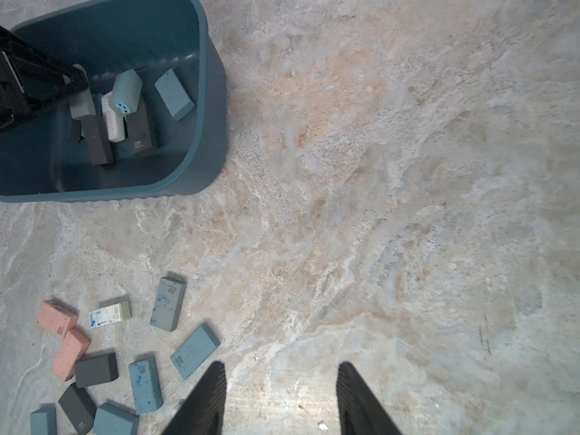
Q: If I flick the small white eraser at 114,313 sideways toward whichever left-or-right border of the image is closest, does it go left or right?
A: Left.
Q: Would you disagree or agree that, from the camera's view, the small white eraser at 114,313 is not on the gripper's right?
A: Agree.
